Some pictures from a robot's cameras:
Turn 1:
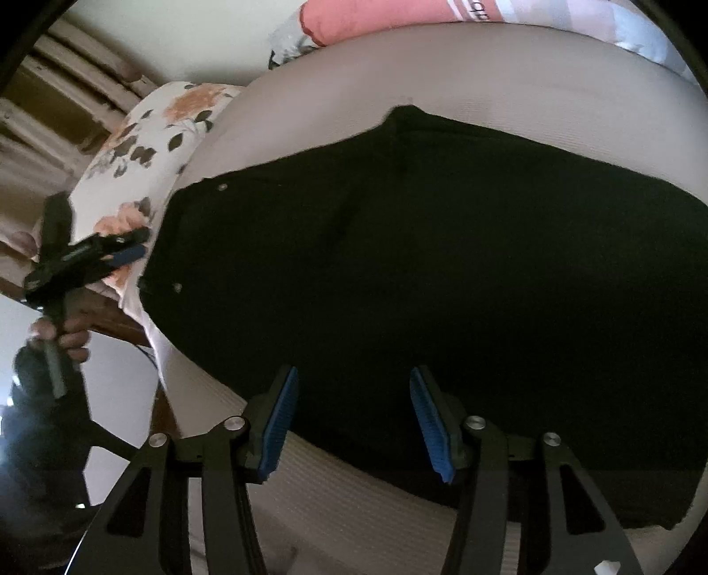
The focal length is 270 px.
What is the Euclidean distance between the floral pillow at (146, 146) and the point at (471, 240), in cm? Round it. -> 73
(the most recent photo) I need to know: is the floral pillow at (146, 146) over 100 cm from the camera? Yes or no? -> no
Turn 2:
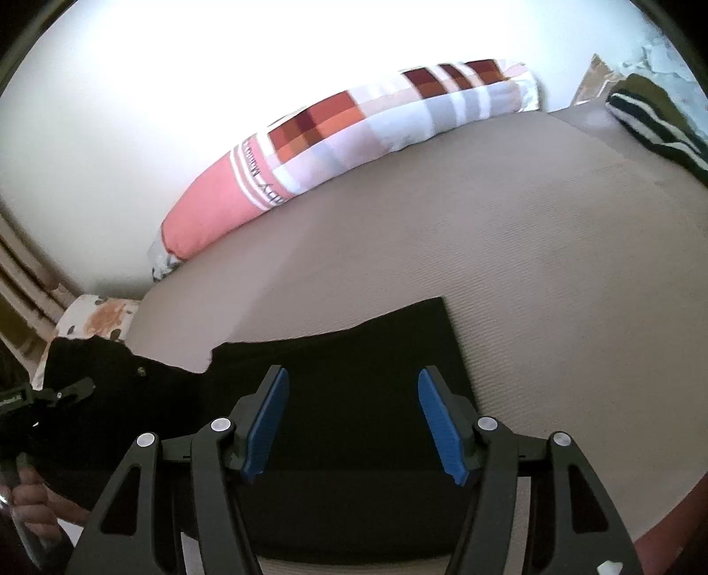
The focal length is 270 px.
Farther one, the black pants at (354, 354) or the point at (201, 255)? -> point at (201, 255)
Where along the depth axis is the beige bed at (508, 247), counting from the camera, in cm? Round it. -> 24
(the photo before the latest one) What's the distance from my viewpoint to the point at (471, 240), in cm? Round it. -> 14
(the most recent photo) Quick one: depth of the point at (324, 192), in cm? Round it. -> 48
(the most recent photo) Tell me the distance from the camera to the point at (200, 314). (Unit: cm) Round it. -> 43
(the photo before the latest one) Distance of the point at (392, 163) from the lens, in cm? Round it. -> 17
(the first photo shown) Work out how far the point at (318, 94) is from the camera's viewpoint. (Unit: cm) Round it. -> 30
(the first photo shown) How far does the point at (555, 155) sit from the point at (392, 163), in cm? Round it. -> 12
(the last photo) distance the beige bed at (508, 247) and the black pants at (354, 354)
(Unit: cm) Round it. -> 19
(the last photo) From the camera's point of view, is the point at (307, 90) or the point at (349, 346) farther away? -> point at (307, 90)
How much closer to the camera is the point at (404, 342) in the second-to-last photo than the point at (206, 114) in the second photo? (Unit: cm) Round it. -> 29
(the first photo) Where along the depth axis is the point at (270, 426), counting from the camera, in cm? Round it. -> 8
